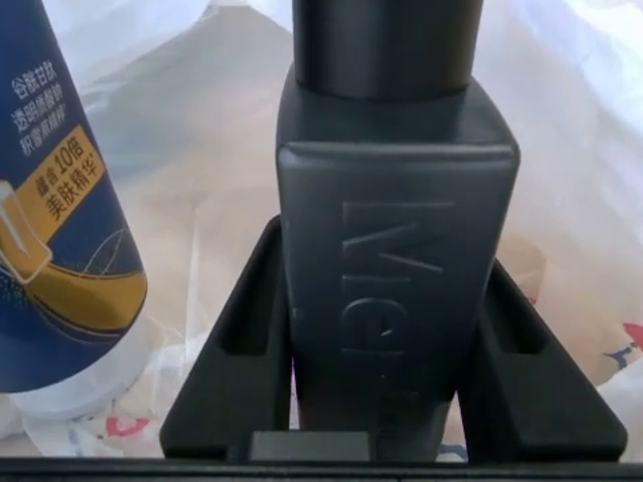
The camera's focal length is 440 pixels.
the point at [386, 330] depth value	8 centimeters.
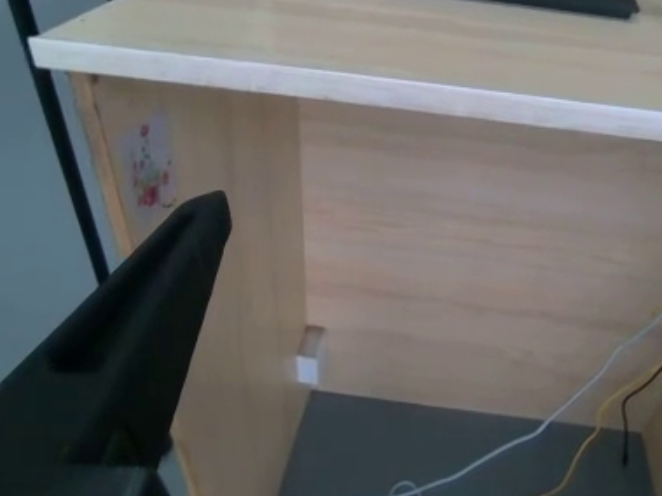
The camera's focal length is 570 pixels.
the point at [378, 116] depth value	84 centimeters.
